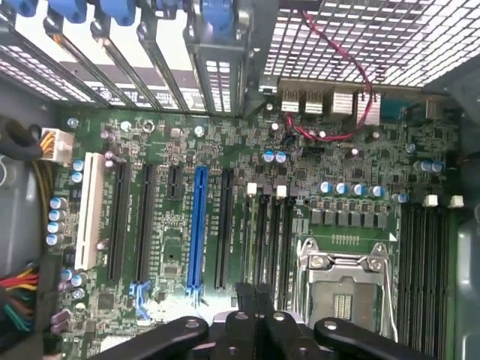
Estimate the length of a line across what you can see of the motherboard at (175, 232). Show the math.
Real size: about 27.6 cm
Endpoints: (51, 234), (406, 230)
Apparent size = sqrt((406 - 51)^2 + (234 - 230)^2) = 355 px
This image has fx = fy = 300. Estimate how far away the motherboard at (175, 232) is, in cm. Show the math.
Depth = focal length * real size / apparent size = 300 * 27.6 / 355 = 23.3 cm
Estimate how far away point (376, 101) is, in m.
0.209
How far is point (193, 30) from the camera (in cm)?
12.6
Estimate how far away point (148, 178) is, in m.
0.222
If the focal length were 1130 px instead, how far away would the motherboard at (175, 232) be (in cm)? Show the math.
Depth = focal length * real size / apparent size = 1130 * 27.6 / 355 = 87.9 cm
